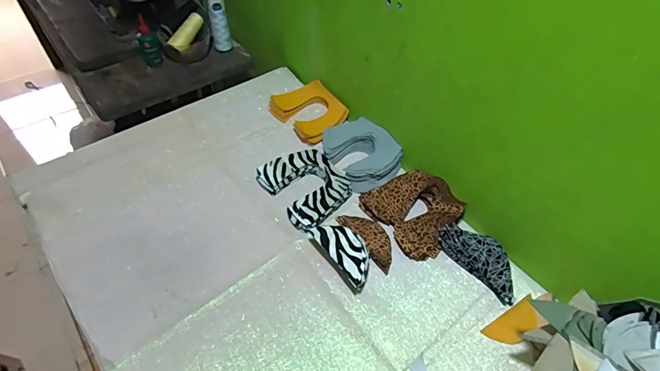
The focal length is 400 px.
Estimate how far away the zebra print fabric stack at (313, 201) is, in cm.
74.4
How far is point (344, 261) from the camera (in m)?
0.622
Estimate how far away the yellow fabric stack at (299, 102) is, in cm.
88.0
